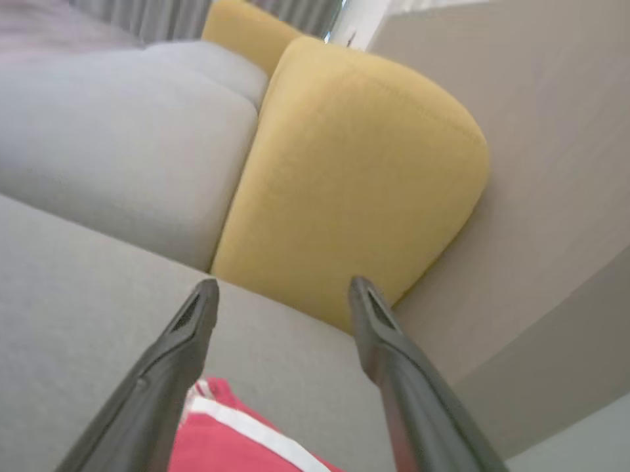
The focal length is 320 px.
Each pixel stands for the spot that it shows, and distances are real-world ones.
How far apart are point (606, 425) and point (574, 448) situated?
0.190 ft

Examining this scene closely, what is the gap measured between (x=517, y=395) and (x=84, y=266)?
560 millimetres

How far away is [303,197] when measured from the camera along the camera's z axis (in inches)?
17.30

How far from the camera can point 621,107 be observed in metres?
0.386

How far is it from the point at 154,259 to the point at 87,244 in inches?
3.05

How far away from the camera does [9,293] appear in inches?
9.53

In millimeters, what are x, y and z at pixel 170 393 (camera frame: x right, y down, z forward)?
(-32, 35, 66)

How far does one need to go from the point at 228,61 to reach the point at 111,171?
1.701 m

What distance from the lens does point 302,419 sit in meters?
0.306

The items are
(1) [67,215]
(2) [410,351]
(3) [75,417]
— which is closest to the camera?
(2) [410,351]

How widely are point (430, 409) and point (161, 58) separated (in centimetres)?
145.8

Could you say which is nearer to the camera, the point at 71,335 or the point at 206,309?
the point at 206,309

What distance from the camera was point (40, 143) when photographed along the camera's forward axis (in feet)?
1.536

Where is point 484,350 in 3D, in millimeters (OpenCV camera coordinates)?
(209, 142, 410)

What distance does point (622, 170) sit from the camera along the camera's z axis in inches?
14.08

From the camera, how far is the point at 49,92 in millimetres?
578

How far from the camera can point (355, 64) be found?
17.13 inches

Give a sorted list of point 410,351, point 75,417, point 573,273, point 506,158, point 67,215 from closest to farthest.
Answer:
point 410,351 < point 75,417 < point 573,273 < point 67,215 < point 506,158

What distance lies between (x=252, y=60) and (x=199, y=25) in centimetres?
111.4

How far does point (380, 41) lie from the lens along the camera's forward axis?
4.907 ft

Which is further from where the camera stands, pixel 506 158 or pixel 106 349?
pixel 506 158

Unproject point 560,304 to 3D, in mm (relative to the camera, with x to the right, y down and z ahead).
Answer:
(258, 73, 358)

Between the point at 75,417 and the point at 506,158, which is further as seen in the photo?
the point at 506,158
